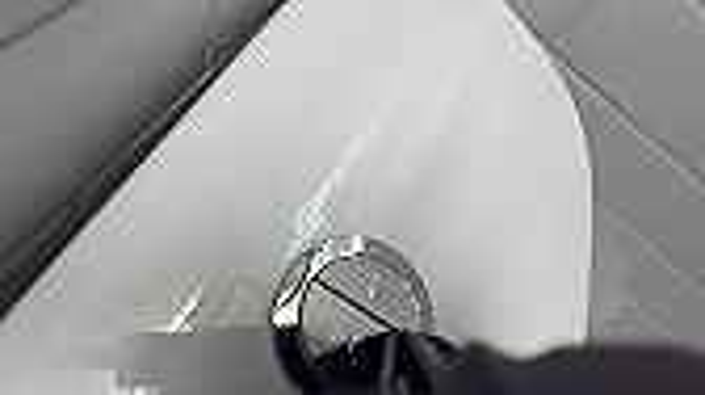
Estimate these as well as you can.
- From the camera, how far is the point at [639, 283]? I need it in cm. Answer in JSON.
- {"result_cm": 44.3}
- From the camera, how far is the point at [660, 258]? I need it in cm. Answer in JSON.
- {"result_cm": 40.1}
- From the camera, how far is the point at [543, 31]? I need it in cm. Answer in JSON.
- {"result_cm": 31.2}
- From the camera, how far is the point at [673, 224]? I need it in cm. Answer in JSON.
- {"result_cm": 36.7}
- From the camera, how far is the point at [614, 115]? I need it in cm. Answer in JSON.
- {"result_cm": 32.7}
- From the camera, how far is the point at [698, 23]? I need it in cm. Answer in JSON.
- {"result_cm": 25.8}
